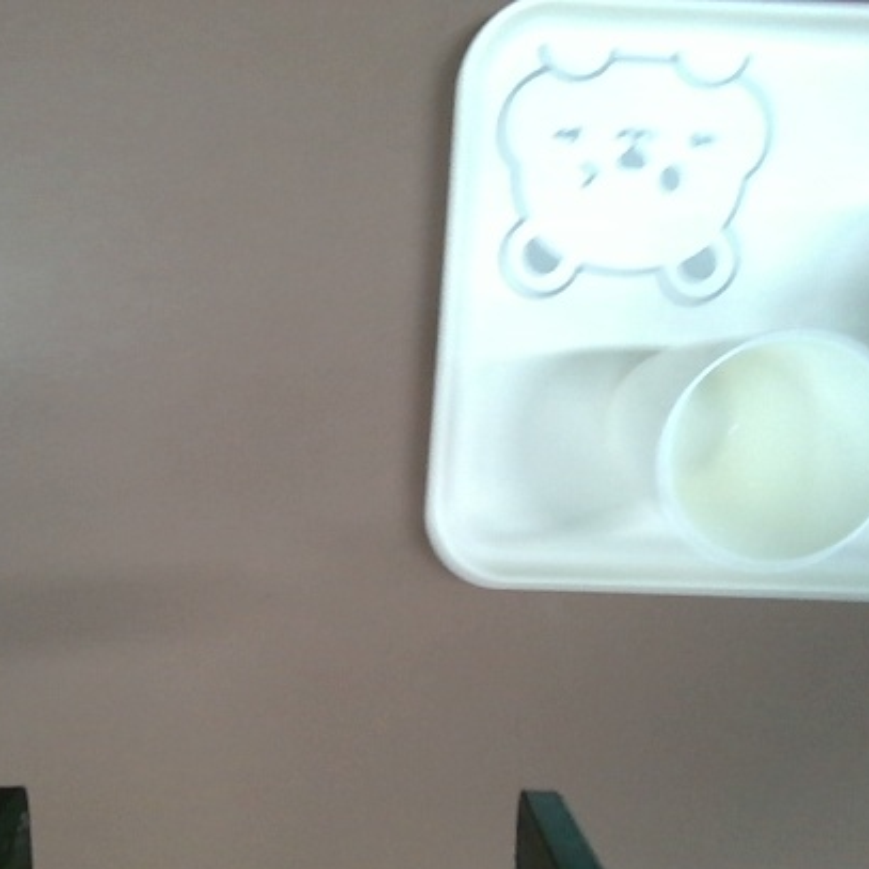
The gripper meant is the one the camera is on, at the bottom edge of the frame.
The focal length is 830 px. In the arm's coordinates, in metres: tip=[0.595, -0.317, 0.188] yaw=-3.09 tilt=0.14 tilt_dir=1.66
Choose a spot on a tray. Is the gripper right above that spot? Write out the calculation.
Tray: pixel (818, 139)
Where the gripper would land: (298, 565)
Error right in the image ≈ 0.201 m
Error up in the image ≈ 0.166 m
Image right, in the arm's axes = (cos(yaw), sin(yaw)) = (cos(-3.09), sin(-3.09)) = (-0.999, -0.052)
Image up, in the arm's axes = (-sin(yaw), cos(yaw)) = (0.052, -0.999)
Move = error right * image right + error up * image up = 0.201 * (-0.999, -0.052) + 0.166 * (0.052, -0.999) = (-0.192, -0.176) m
Goal = tip + move = (0.595, -0.317) + (-0.192, -0.176) = (0.403, -0.493) m
Length of the move = sqrt((-0.192)^2 + (-0.176)^2) = 0.260 m
Lined up (within 0.02 m)? 0.260 >= 0.02, so no
